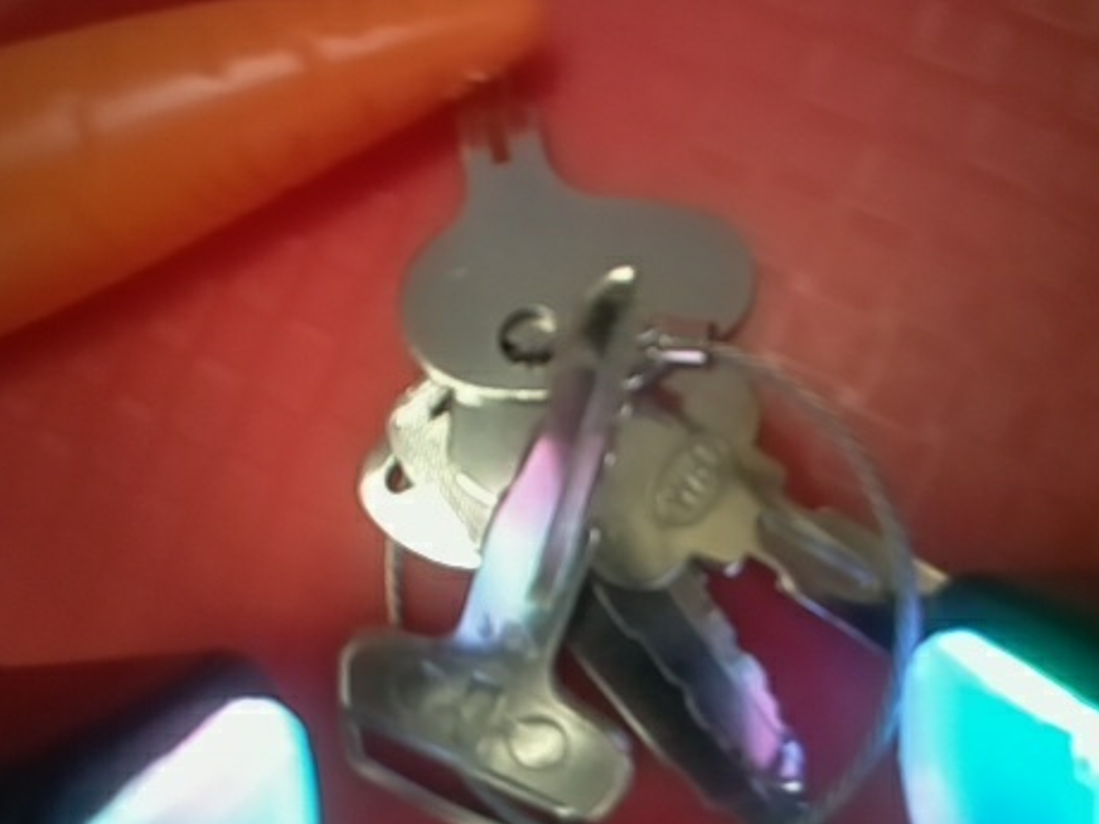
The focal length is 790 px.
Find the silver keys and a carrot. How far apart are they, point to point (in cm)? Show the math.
Silver keys: at (596, 550), depth ≈ 7.4 cm
Carrot: at (142, 118), depth ≈ 6.8 cm
Gap across the image ≈ 5.7 cm
Depth gap = 7.4 - 6.8 = 0.6 cm
Distance = sqrt(gap across the image^2 + depth gap^2) = sqrt(5.7^2 + 0.6^2) = 5.7 cm
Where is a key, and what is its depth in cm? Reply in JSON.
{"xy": [560, 302], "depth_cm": 7.7}
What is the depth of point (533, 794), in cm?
7.5
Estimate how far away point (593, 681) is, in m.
0.07
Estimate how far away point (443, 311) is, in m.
0.08
